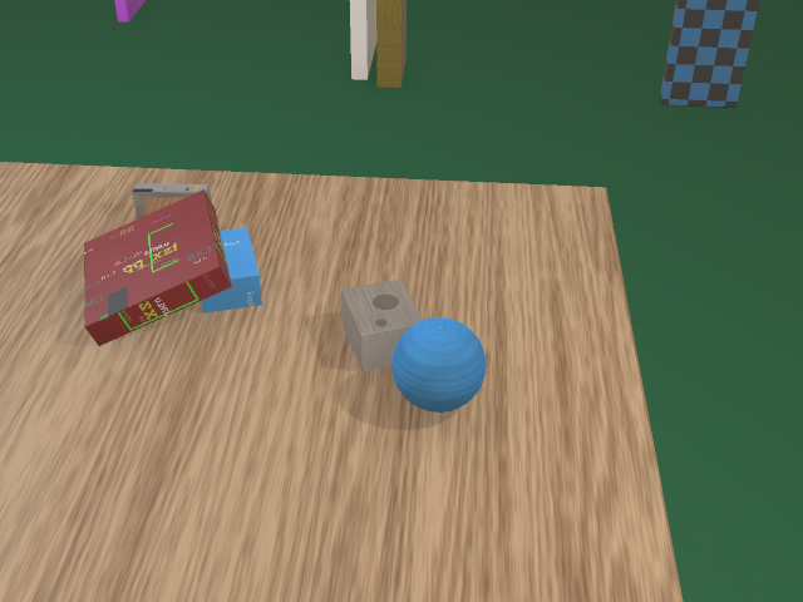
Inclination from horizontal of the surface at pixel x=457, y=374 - 65 degrees
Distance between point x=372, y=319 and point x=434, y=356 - 89 millimeters
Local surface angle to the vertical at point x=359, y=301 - 90 degrees
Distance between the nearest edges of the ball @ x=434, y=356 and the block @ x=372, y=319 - 13 millimeters
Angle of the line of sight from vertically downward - 54 degrees
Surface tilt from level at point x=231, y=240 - 0 degrees
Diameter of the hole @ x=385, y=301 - 21 millimeters
